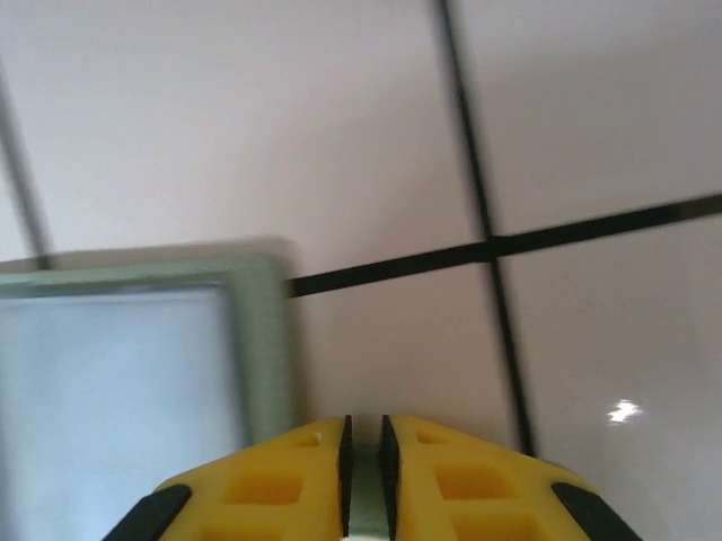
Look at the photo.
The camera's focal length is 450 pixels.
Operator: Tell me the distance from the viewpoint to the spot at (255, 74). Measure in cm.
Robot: 8.9 cm.
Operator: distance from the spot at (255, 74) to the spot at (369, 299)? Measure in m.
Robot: Around 0.051 m, point to point.
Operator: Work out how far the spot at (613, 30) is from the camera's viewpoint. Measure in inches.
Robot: Approximately 3.0 in.
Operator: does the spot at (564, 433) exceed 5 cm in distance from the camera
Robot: Yes.
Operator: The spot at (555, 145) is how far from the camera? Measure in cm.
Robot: I'd say 8.1 cm.
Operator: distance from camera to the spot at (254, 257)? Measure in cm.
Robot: Its depth is about 9.4 cm.
